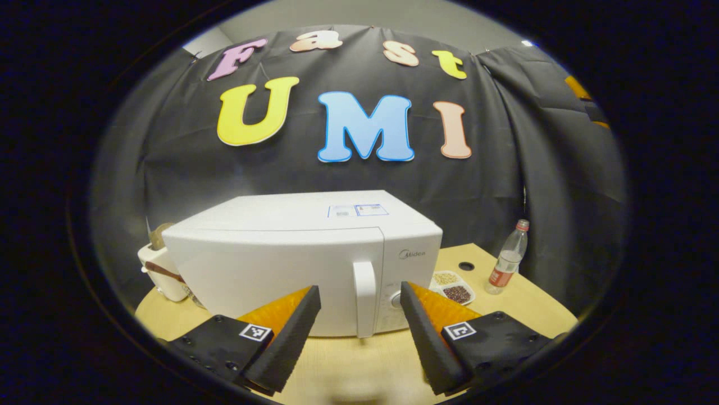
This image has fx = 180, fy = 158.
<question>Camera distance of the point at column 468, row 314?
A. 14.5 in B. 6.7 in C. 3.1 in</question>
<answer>C. 3.1 in</answer>
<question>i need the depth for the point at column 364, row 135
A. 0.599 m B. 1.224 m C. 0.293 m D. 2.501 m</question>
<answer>A. 0.599 m</answer>
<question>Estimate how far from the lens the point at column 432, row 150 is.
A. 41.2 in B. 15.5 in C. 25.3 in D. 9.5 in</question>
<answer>C. 25.3 in</answer>
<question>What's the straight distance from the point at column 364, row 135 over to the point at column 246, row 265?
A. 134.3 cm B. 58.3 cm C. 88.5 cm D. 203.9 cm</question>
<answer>B. 58.3 cm</answer>
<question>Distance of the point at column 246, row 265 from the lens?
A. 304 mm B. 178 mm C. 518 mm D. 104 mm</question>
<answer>B. 178 mm</answer>
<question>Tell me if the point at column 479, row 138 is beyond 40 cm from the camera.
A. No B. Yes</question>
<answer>B. Yes</answer>
